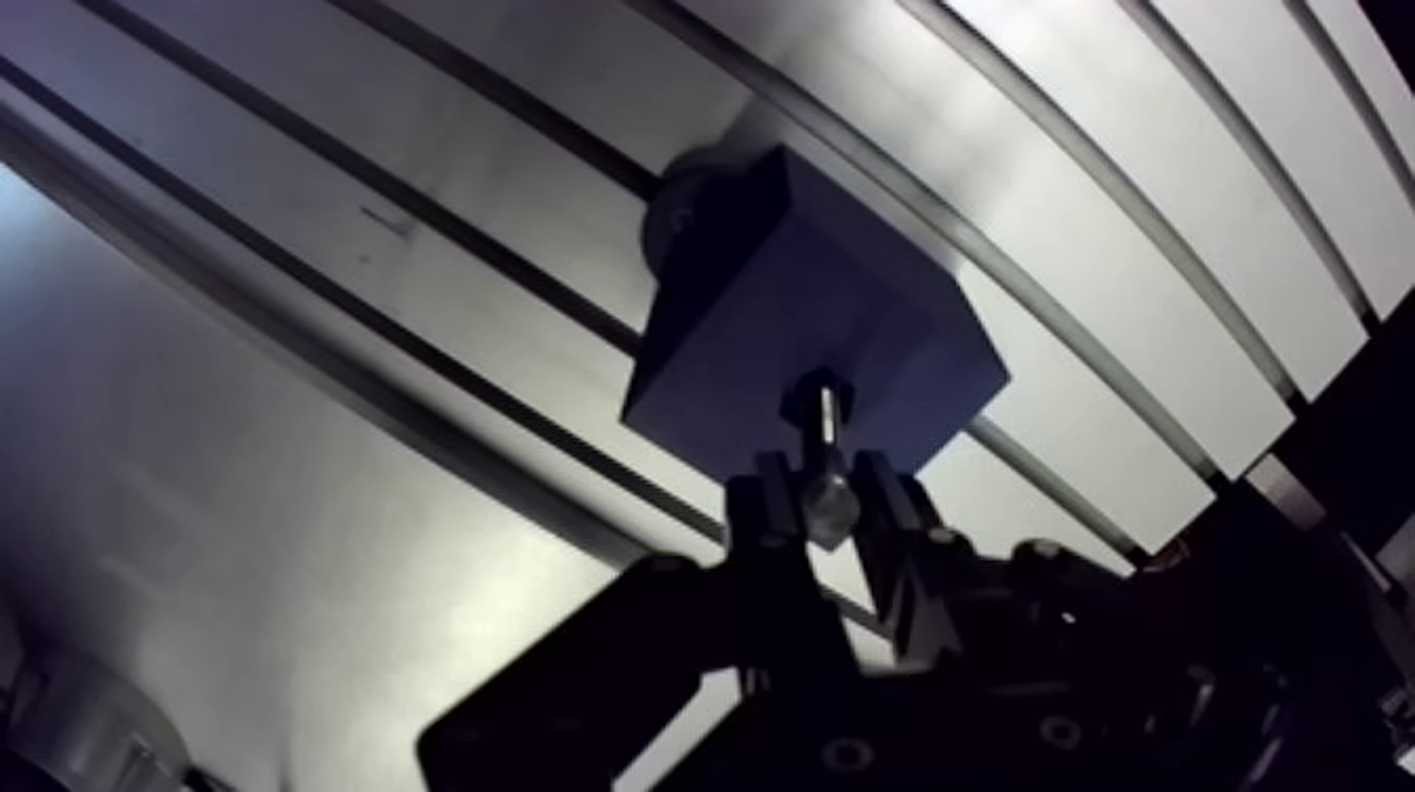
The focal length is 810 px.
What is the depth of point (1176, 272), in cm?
24.6
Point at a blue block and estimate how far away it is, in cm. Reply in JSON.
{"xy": [803, 293], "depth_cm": 19.1}
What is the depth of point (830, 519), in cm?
17.1
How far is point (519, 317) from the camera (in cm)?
28.0
